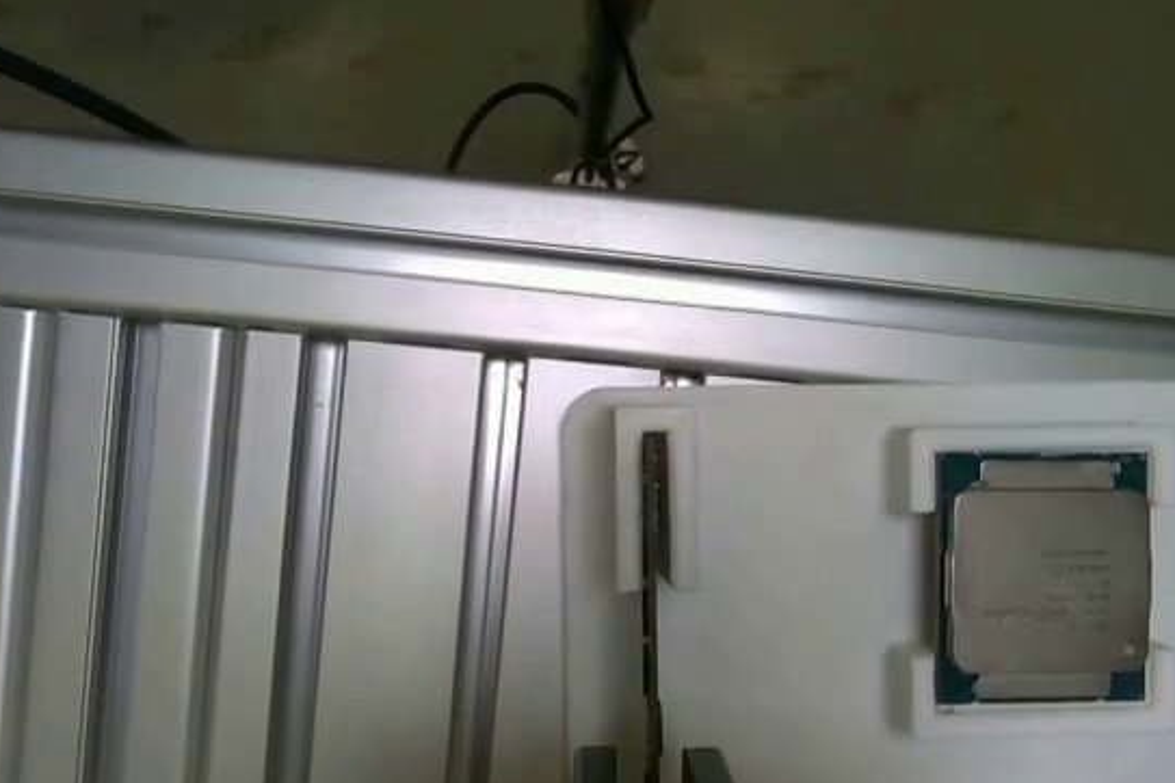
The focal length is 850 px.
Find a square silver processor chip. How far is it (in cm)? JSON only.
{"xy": [1050, 576], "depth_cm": 17.3}
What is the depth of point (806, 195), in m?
1.05
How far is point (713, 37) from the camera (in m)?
1.06
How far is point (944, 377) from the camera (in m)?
0.19
